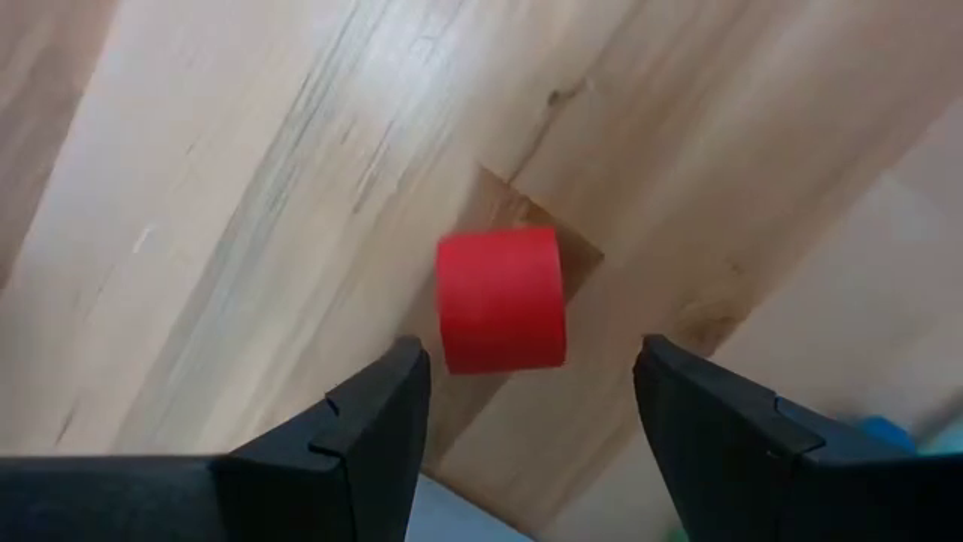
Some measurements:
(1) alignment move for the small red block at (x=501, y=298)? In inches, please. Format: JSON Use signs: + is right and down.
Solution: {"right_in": -0.3, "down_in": -0.5}
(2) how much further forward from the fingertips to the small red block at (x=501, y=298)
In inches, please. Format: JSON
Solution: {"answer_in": 0.3}
